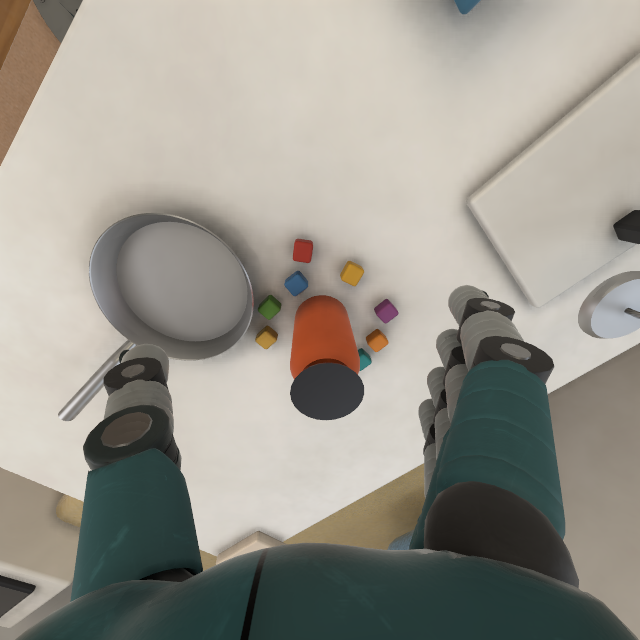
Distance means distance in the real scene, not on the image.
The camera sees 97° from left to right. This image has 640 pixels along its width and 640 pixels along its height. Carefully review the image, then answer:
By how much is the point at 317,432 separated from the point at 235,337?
0.26 meters

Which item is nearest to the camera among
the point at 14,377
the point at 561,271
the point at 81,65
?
the point at 81,65

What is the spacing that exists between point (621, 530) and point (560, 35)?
149.3cm

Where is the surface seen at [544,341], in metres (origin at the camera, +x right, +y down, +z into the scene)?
(0.360, 0.035, 0.449)

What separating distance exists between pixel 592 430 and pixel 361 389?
5.043 ft

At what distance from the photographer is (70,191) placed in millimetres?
329

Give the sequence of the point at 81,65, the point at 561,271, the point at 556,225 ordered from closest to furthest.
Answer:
the point at 81,65
the point at 556,225
the point at 561,271

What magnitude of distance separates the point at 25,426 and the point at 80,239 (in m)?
0.39

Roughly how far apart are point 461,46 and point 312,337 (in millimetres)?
330

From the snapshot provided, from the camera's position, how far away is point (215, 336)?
420 millimetres

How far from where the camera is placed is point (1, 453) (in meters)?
0.53

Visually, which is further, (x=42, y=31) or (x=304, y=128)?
(x=42, y=31)

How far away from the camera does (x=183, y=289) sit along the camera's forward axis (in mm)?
384

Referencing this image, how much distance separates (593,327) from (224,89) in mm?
460

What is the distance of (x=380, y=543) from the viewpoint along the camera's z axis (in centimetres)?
131.3

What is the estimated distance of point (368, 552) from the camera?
36 mm

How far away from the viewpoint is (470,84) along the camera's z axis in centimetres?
29.5

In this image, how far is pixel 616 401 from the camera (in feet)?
4.01

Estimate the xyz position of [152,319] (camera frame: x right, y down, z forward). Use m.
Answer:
(-0.242, -0.001, 0.404)

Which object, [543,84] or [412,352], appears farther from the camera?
[412,352]

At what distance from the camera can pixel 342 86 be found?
0.958 feet

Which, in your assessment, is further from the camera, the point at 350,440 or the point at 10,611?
the point at 10,611

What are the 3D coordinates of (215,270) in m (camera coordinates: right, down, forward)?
(-0.140, -0.066, 0.373)
